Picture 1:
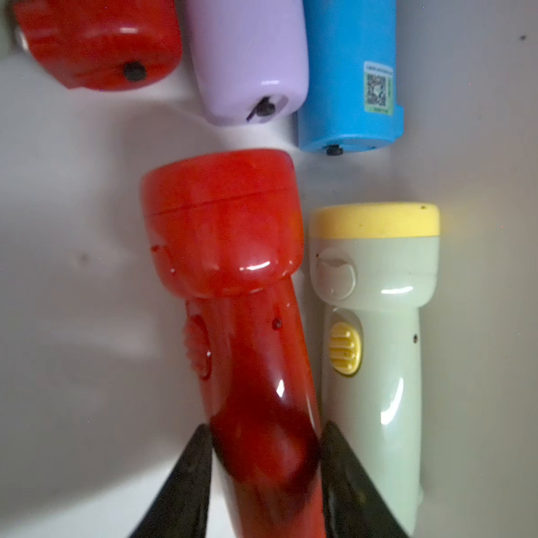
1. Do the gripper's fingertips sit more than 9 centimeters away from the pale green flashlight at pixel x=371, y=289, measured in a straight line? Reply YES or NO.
NO.
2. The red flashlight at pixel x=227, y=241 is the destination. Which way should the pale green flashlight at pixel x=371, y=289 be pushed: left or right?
left
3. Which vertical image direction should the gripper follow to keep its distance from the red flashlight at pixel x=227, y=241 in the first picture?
down
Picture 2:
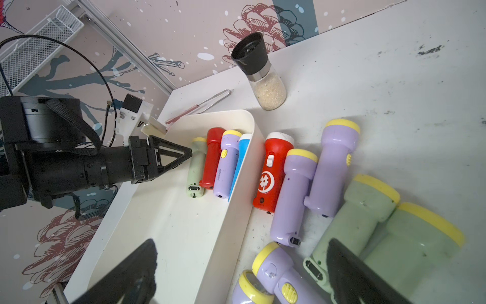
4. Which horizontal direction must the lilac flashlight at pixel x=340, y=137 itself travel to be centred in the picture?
left
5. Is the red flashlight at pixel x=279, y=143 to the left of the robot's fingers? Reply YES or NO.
NO.
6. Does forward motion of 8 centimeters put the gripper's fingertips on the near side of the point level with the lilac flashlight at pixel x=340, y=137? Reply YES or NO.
YES.
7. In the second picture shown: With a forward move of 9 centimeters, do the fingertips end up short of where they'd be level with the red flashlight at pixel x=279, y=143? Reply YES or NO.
YES.
